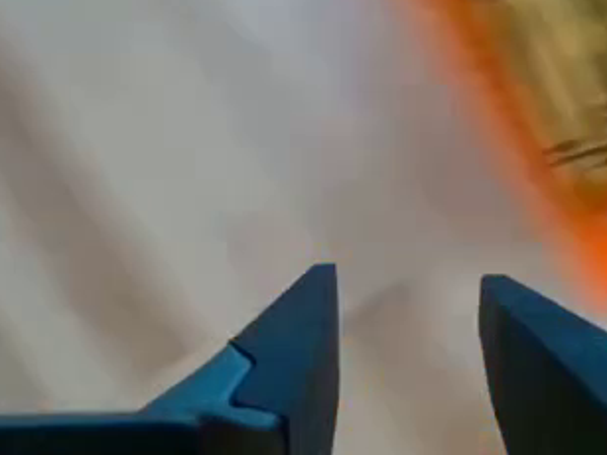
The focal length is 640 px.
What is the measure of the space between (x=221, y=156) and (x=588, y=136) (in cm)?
12.3

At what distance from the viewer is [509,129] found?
20.3 cm

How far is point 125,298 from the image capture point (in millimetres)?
248

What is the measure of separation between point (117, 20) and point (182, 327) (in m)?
0.11

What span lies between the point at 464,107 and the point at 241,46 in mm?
80

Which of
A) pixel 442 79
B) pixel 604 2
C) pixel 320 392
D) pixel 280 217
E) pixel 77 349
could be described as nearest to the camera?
pixel 320 392

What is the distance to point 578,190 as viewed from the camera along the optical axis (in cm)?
19.4

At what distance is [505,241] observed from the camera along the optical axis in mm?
211

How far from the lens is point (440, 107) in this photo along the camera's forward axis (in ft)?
0.68

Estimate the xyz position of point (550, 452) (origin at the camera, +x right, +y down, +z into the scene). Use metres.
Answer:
(0.030, 0.027, 0.077)

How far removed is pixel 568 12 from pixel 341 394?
0.492 feet

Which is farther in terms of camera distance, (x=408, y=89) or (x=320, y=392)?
(x=408, y=89)

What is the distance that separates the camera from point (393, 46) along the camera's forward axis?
20.9cm

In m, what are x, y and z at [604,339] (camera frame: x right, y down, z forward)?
(0.038, 0.014, 0.078)

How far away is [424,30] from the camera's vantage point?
0.674 ft

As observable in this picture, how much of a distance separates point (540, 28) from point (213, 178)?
12.1cm

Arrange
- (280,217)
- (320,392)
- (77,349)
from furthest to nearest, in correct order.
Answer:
(77,349) → (280,217) → (320,392)

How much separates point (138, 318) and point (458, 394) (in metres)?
0.12

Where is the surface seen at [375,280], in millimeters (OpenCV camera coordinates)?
(26, 18, 224)

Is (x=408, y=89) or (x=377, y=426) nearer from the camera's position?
(x=408, y=89)

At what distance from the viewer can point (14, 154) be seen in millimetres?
249

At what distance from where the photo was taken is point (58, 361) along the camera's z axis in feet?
0.85

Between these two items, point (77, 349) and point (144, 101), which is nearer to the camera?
point (144, 101)
